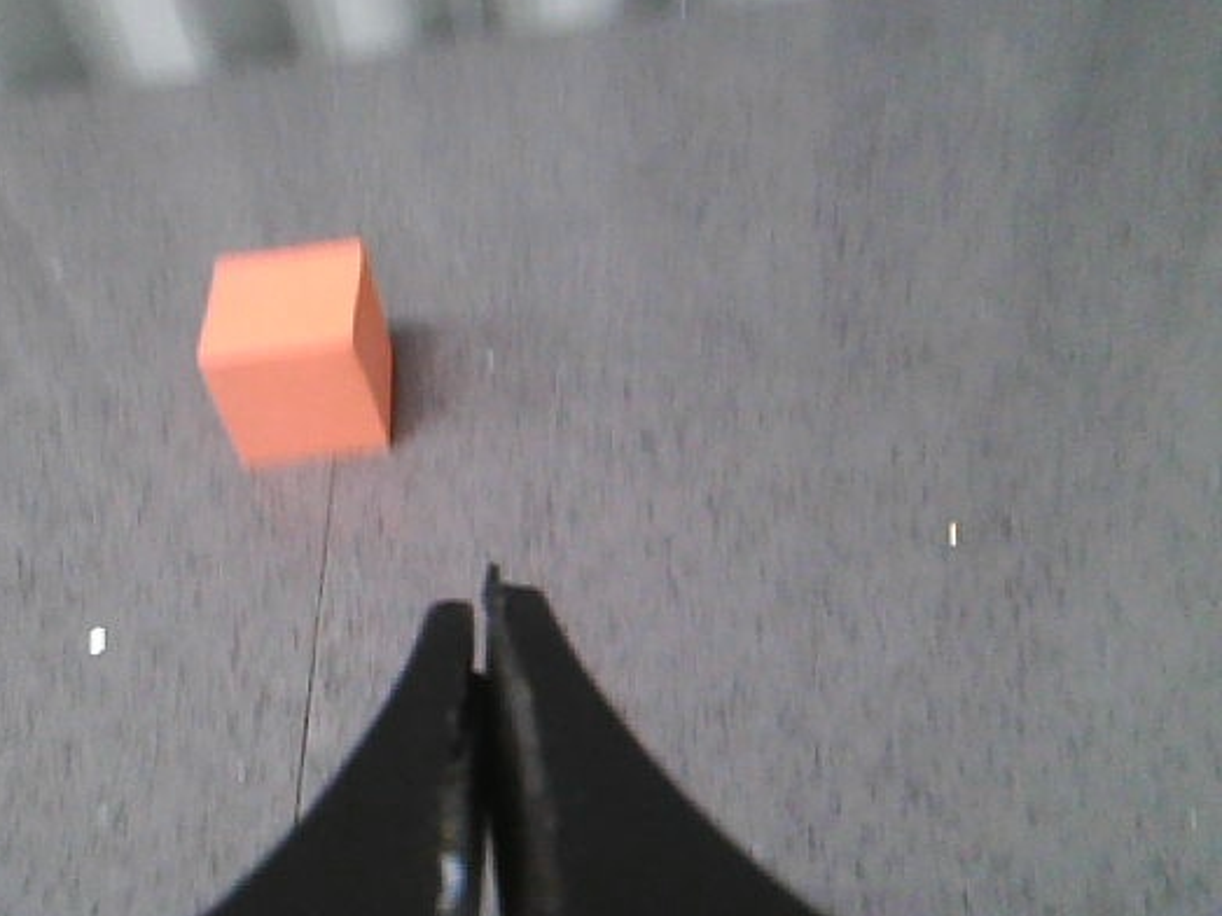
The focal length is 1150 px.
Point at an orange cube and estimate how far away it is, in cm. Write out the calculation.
Location: (295, 344)
Edge pixels: (280, 248), (308, 456)
Size in the image = √((308 − 280)² + (456 − 248)²) = 210 px
Actual size ≈ 8.4 cm
Depth = focal length × actual size / size in the image = 1150 × 8.4 / 210 = 46.0 cm
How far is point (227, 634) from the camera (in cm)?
40.6
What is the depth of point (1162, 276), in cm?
46.7
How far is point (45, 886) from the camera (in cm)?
34.9
